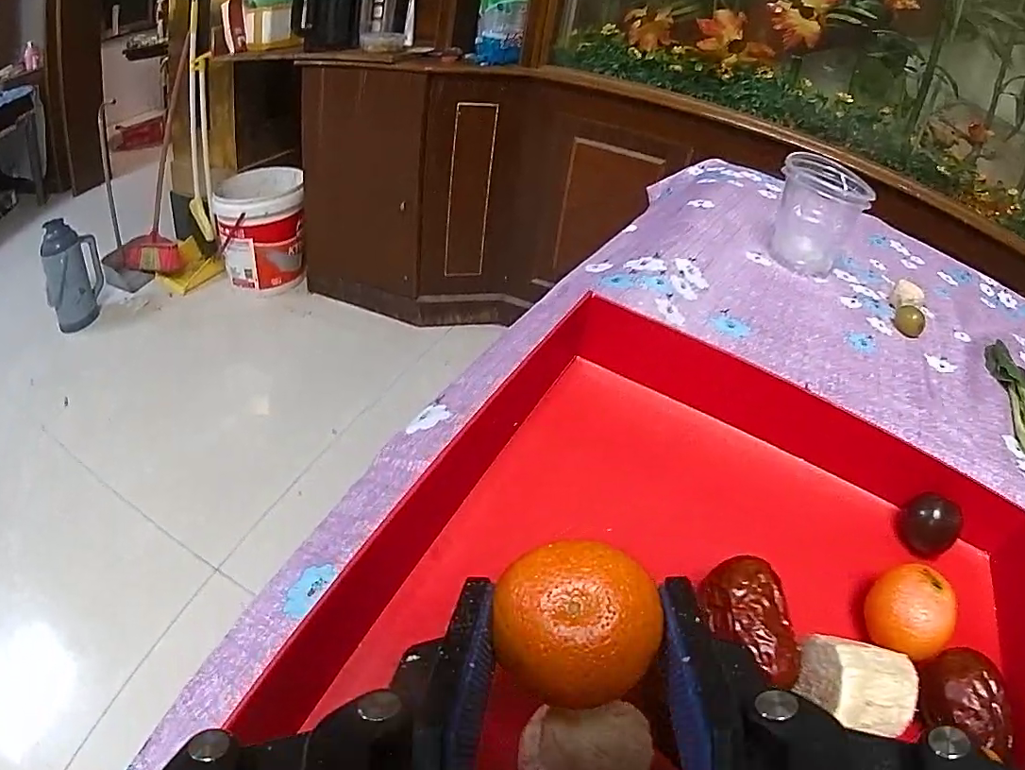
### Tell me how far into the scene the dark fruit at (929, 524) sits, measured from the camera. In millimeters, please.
211

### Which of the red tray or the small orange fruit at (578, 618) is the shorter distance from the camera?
small orange fruit

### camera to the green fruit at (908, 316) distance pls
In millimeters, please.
381

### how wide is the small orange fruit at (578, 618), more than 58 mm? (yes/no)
no

